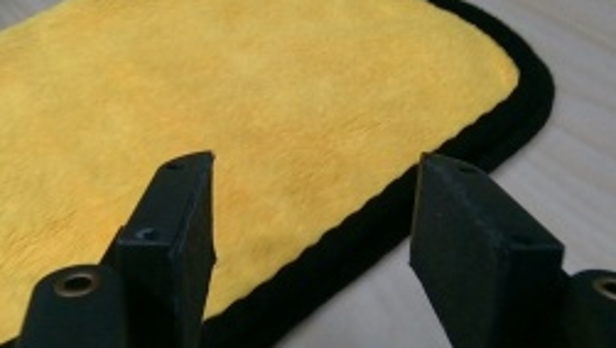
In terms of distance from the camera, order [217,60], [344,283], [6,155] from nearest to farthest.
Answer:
[344,283], [6,155], [217,60]

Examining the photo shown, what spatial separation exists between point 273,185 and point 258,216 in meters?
0.013

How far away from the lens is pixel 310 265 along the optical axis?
0.166 m

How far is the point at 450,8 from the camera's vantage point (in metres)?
0.233

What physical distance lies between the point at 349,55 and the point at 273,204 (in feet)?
0.257

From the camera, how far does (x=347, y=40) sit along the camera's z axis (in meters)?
0.226

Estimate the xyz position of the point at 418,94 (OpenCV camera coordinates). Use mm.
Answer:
(42, -31, 206)

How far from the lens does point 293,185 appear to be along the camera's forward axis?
18.3cm

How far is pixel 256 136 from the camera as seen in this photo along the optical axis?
7.71 inches

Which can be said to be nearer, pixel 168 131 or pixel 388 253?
pixel 388 253

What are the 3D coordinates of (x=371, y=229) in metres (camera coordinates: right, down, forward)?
(0.020, 0.017, 0.174)

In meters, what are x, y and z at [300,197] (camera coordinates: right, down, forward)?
(-0.003, 0.008, 0.179)

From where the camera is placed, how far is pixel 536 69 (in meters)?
0.212

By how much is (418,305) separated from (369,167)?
0.160 ft

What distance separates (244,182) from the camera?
183 mm

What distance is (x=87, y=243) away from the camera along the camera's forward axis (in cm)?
16.9

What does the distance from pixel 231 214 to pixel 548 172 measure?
0.110 m

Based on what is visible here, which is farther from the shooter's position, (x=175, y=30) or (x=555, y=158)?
(x=175, y=30)

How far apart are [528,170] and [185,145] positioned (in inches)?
4.80

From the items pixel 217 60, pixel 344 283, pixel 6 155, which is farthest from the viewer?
pixel 217 60

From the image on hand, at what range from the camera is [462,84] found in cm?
20.8

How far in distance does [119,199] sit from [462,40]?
5.85 inches

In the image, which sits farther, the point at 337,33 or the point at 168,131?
the point at 337,33
